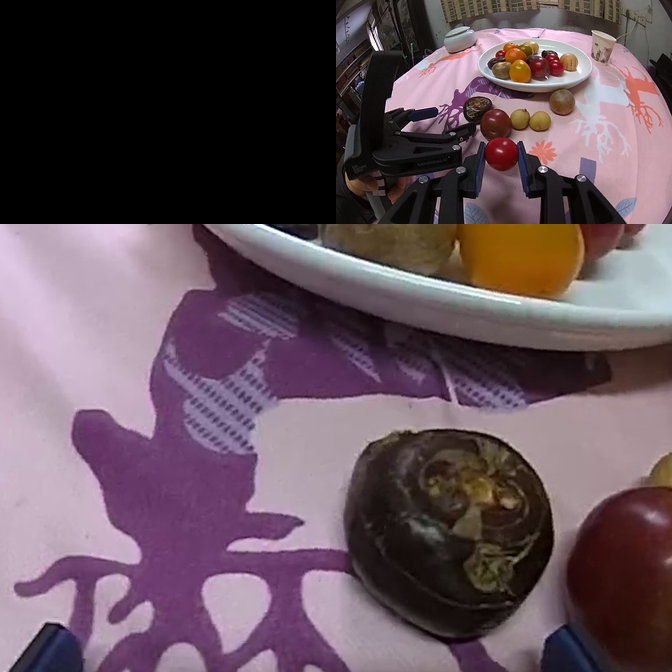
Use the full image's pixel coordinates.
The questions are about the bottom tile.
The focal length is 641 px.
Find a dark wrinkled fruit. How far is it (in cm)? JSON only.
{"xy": [448, 530], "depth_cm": 11.6}
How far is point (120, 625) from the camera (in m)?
0.127
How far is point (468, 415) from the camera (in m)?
0.169
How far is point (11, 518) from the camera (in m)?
0.140
